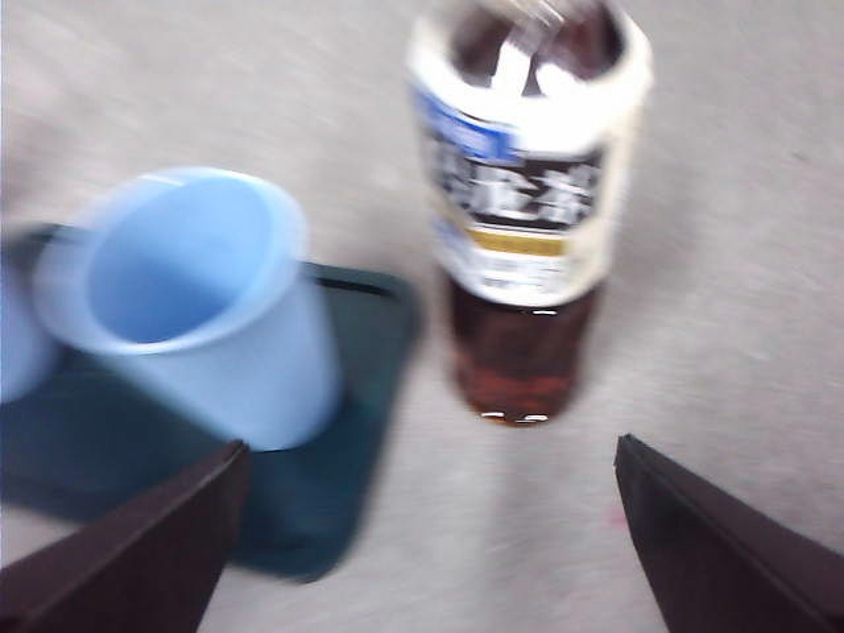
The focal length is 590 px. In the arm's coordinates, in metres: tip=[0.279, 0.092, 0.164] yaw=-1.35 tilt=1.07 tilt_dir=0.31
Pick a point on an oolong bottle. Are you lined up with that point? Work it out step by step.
Oolong bottle: pixel (528, 198)
Going straight down, the gripper lands at: (486, 623)
Gap right in the image ≈ 0.025 m
Gap up in the image ≈ 0.064 m
Image right, in the arm's axes = (cos(yaw), sin(yaw)) = (cos(-1.35), sin(-1.35)) = (0.219, -0.976)
Image up, in the arm's axes = (-sin(yaw), cos(yaw)) = (0.976, 0.219)
Move = gap right · image right + gap up · image up = 0.025 · (0.219, -0.976) + 0.064 · (0.976, 0.219) = (0.068, -0.010) m
Goal = tip + move = (0.279, 0.092) + (0.068, -0.010) = (0.347, 0.082) m
Distance to move = √(0.068² + (-0.010)²) = 0.069 m
Lined up (within 0.02 m)? 0.069 ≥ 0.02, so no
